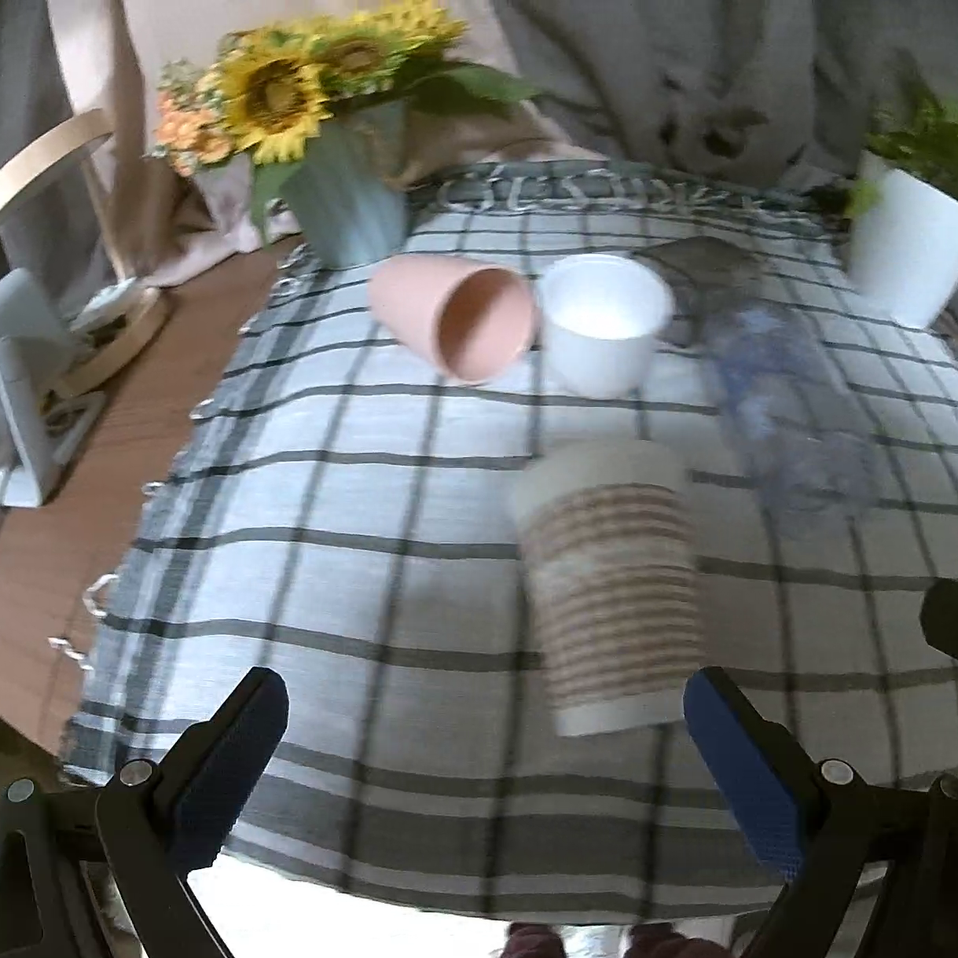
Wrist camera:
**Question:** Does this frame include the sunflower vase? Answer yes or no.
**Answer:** Yes

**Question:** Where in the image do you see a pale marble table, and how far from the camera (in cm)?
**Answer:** I don't see a pale marble table.

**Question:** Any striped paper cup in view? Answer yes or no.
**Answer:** Yes

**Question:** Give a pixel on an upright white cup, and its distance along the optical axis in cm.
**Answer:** (605, 321), 23 centimeters

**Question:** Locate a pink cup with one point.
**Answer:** (460, 314)

